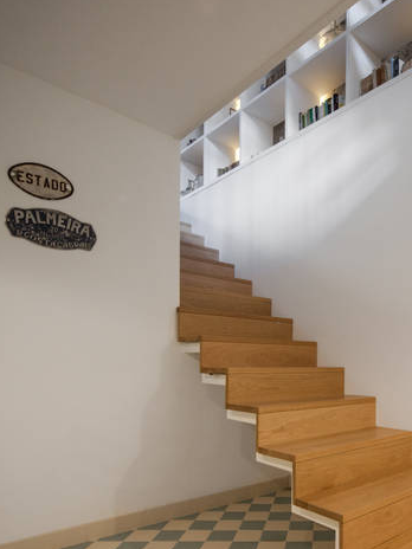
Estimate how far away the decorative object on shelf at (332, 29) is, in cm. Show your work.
Edges: (317, 43), (346, 20)
Physical span ≈ 31.0 cm
Apparent span = √((346 − 317)² + (43 − 20)²) = 37 px
Focal length ≈ 460 px
Depth = focal length × physical span / apparent span = 460 × 31.0 / 37 = 385.4 cm
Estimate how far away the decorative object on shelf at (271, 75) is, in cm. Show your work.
Edges: (260, 88), (286, 65)
Physical span ≈ 33.9 cm
Apparent span = √((286 − 260)² + (88 − 65)²) = 35 px
Depth = focal length × physical span / apparent span = 460 × 33.9 / 35 = 445.5 cm
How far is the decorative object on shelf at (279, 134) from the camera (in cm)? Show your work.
Edges: (284, 121), (273, 145)
Physical span ≈ 27.1 cm
Apparent span = √((284 − 273)² + (145 − 121)²) = 26 px
Depth = focal length × physical span / apparent span = 460 × 27.1 / 26 = 479.5 cm
